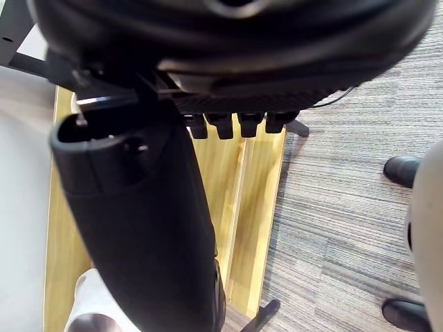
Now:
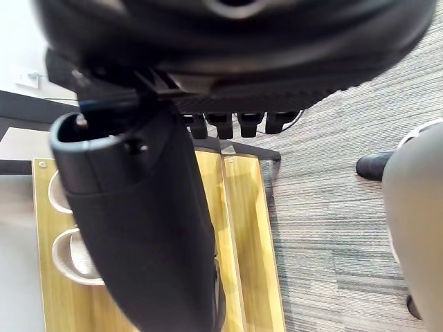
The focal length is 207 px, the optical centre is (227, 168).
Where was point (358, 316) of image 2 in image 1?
[331, 301]
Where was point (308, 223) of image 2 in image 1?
[313, 206]
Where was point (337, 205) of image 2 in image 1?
[350, 197]
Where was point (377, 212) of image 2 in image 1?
[388, 215]
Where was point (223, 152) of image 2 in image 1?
hidden
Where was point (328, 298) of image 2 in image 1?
[308, 278]
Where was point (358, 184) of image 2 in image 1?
[380, 183]
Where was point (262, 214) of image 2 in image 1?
[272, 186]
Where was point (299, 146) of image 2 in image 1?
[332, 127]
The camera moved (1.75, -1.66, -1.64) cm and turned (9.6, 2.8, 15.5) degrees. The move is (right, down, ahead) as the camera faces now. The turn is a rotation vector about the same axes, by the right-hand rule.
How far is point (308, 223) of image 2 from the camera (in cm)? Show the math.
Same point in image 1: (313, 206)
Lens distortion: small
With the camera's turn undone = (313, 206) rotated by (-9.6, -2.8, -15.5) degrees = (316, 218)
Disparity in x = 316 - 308 = 8 px, too small to triangulate
Depth ≈ 59.0 cm
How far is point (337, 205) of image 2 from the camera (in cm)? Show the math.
Same point in image 1: (350, 197)
Lens distortion: small
With the camera's turn undone = (350, 197) rotated by (-9.6, -2.8, -15.5) degrees = (347, 199)
Disparity in x = 347 - 337 = 10 px
Pixels from centre = 347 - 227 = 120 px
Depth = (focal length · move right - pixels from centre · move ahead) / disparity = (207 · 1.75 - 120 · (-1.64)) / 10 = (362.25 - (-196.8)) / 10 = 559.05 / 10 = 55.9 cm
